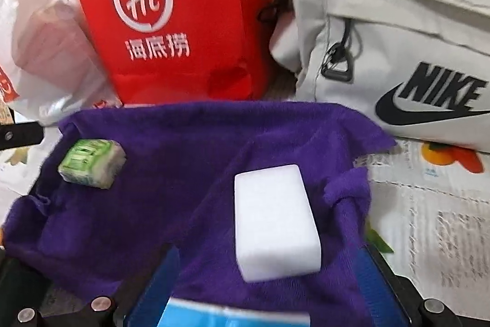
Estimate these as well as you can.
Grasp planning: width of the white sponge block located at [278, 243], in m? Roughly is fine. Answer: around 0.05 m
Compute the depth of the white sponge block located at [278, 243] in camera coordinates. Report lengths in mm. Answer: around 169 mm
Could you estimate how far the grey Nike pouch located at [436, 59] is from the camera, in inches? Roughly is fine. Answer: around 8 in
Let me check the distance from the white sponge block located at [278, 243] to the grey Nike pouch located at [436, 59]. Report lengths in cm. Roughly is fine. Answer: around 22 cm
